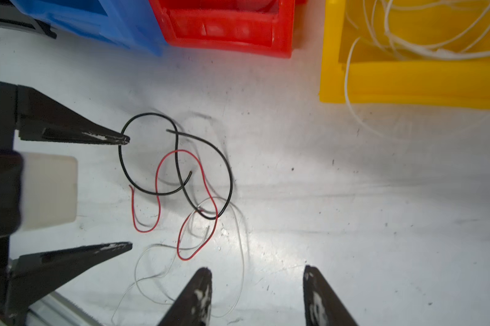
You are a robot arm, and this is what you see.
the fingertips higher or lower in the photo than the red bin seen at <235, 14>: lower
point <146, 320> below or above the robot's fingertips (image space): below
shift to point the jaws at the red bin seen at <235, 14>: left by 0.7in, then up by 4.4in
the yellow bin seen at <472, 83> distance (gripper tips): 6.4in
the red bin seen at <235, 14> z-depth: 6.2in
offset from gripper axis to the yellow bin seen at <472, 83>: right by 5.1in, then up by 2.8in
